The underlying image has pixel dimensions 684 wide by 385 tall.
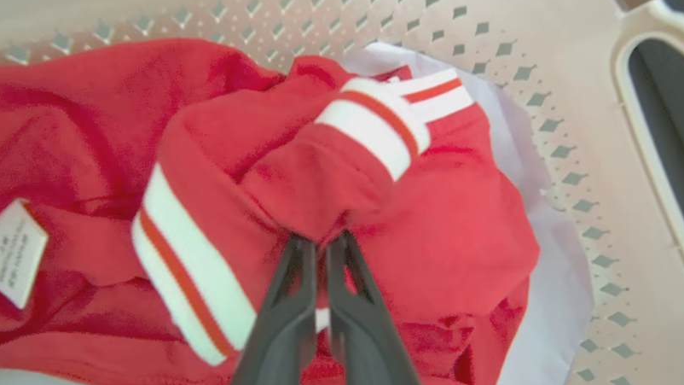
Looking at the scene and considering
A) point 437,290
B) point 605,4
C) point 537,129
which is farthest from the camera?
point 537,129

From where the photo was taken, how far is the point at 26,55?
134 millimetres

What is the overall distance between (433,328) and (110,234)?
11.1 cm

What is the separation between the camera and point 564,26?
16.2 cm

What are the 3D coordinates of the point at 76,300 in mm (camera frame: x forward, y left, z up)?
(138, 94, -38)

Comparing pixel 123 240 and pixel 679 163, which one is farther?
pixel 679 163

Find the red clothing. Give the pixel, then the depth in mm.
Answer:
[49, 128], 131 mm

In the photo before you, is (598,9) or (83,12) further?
(598,9)

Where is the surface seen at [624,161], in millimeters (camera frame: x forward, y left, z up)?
(164, -108, 12)

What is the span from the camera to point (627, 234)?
169 millimetres

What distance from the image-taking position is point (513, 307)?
15.9cm

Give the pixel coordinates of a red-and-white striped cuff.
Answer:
[377,128]

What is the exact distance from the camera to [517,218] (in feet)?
0.488

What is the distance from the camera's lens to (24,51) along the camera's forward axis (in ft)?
0.434

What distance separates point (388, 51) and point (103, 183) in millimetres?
141

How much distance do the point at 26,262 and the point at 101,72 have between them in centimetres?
6.8

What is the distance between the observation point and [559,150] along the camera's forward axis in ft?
0.596

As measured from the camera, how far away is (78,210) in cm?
13.9

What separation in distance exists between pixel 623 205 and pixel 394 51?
0.390ft
